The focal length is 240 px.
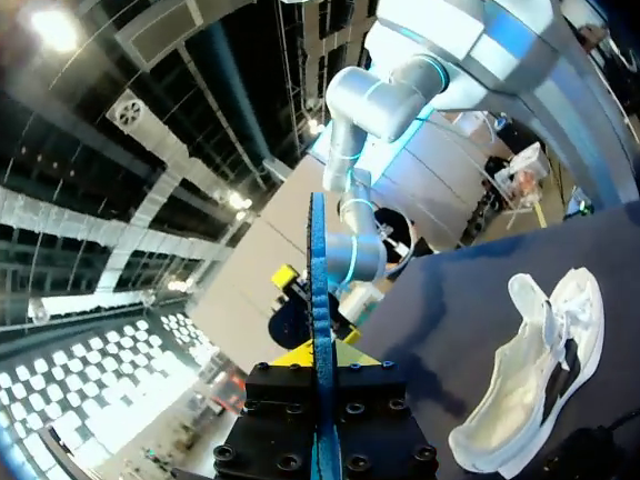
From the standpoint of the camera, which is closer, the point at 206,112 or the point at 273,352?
the point at 273,352

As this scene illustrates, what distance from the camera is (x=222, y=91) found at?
4.041 meters

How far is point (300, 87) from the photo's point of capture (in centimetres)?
544.4

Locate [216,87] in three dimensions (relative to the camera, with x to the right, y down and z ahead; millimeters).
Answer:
(-2196, -3246, 3839)

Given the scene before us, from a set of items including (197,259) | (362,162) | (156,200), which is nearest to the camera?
(362,162)

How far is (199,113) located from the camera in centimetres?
410.6

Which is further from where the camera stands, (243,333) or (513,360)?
(243,333)

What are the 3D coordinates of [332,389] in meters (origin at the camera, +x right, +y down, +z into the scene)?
(0.005, 0.056, 0.075)

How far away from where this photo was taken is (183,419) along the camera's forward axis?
418.9cm

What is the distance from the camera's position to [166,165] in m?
3.943

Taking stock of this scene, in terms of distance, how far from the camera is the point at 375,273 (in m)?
0.530

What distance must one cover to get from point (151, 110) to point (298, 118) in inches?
171.42

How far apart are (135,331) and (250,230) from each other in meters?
6.424

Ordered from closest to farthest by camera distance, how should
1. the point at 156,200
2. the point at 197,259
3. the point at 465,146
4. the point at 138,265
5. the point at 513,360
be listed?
the point at 513,360 < the point at 465,146 < the point at 156,200 < the point at 138,265 < the point at 197,259

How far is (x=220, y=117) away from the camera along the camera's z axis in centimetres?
456.7

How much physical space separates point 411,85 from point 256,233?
215.8cm

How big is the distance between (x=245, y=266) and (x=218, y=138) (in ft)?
14.019

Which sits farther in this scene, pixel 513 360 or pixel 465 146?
pixel 465 146

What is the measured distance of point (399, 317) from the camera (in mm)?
743

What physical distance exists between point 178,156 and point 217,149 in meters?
1.399

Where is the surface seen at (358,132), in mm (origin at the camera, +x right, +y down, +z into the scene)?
(90, -258, 517)

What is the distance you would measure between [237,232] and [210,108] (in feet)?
13.084

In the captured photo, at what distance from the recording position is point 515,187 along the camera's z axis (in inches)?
64.79
